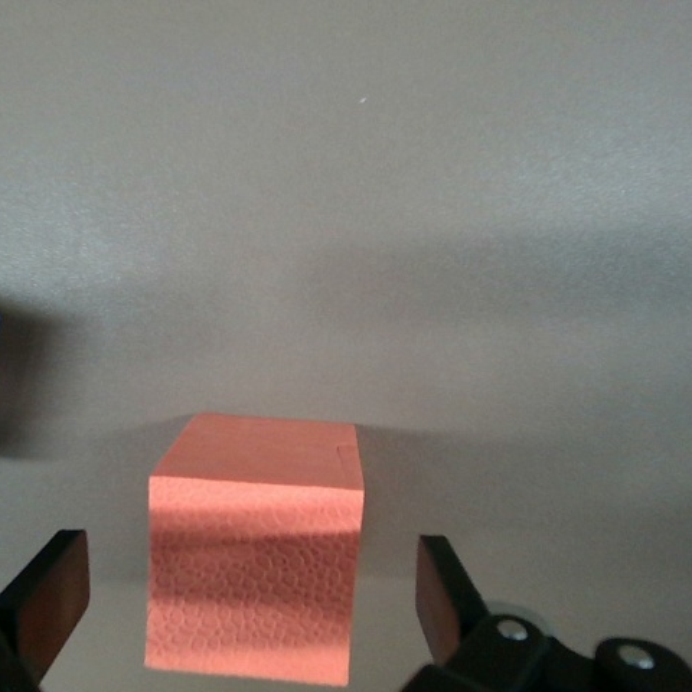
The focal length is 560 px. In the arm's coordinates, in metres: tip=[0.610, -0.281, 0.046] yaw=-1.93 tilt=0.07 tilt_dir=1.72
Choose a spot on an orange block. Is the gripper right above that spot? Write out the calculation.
Orange block: at (257, 498)
Spot straight below the gripper: (253, 563)
Offset right in the image ≈ 0.003 m
Offset up in the image ≈ 0.024 m
Image right, in the arm's axes = (cos(yaw), sin(yaw)) = (cos(-1.93), sin(-1.93)) = (-0.352, -0.936)
Image up, in the arm's axes = (-sin(yaw), cos(yaw)) = (0.936, -0.352)
Move = offset right × image right + offset up × image up = 0.003 × (-0.352, -0.936) + 0.024 × (0.936, -0.352) = (0.021, -0.011) m
Target = tip + move = (0.610, -0.281) + (0.021, -0.011) = (0.631, -0.292) m
Distance to move = √(0.021² + (-0.011)²) = 0.024 m
Lined up (within 0.02 m)? 0.024 ≥ 0.02, so no
